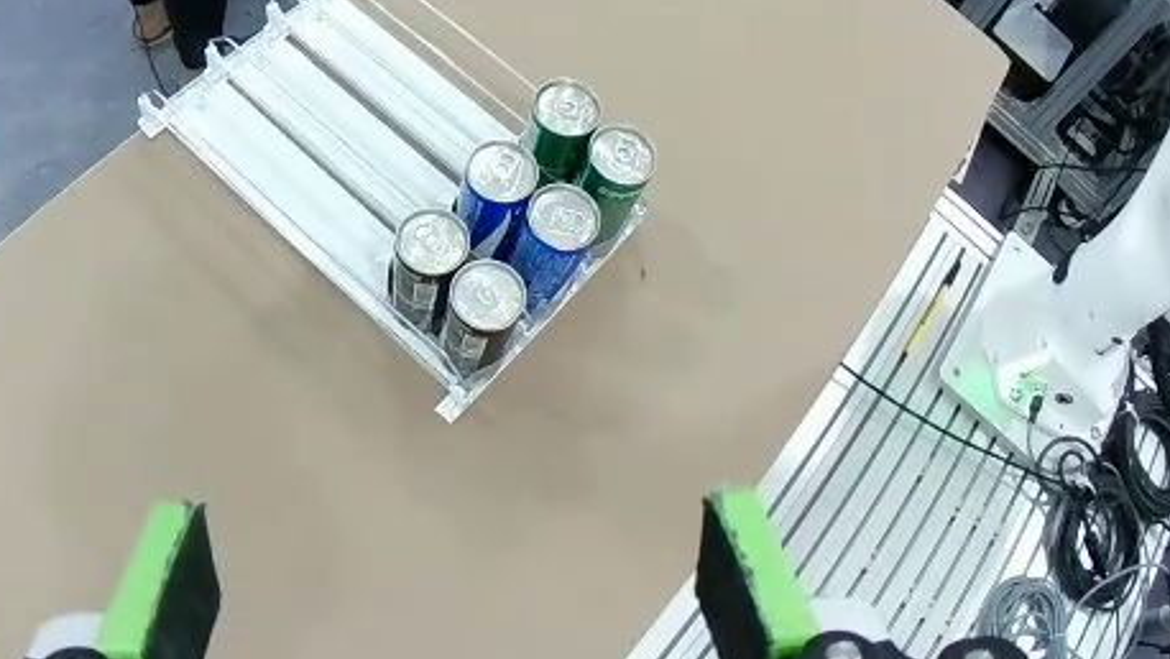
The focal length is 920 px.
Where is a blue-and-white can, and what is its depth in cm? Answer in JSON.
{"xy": [560, 226], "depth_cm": 62.5}
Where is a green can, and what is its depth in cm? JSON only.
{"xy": [616, 180], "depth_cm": 64.8}
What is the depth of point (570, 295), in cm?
73.9
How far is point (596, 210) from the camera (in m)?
0.635
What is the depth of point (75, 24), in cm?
188.6
